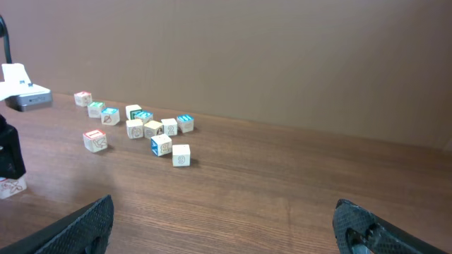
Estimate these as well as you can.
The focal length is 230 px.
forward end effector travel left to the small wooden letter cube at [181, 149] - 29.0 centimetres
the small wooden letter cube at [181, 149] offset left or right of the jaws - 7.9 centimetres left
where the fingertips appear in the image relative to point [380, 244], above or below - above
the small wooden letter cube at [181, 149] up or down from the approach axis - down
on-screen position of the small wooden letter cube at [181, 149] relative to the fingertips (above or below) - above
